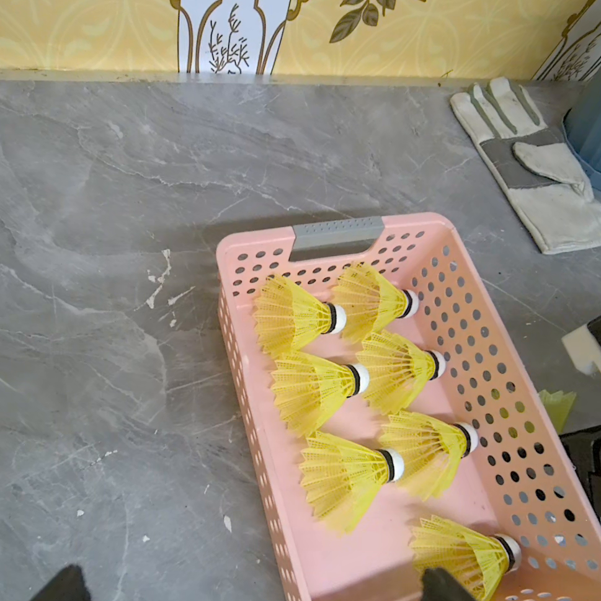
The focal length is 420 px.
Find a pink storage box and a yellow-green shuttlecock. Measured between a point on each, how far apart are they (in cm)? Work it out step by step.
Pink storage box: pixel (348, 577), depth ≈ 31.4 cm
Yellow-green shuttlecock: pixel (344, 469), depth ≈ 30.0 cm
Gap in the image plane ≈ 8.1 cm
Depth gap = 31.4 - 30.0 = 1.4 cm
Straight-line distance = sqrt(gap in the image plane^2 + depth gap^2) = sqrt(8.1^2 + 1.4^2) = 8.2 cm
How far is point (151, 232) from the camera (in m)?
0.394
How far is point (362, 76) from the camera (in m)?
0.545
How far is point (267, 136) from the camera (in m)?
0.469
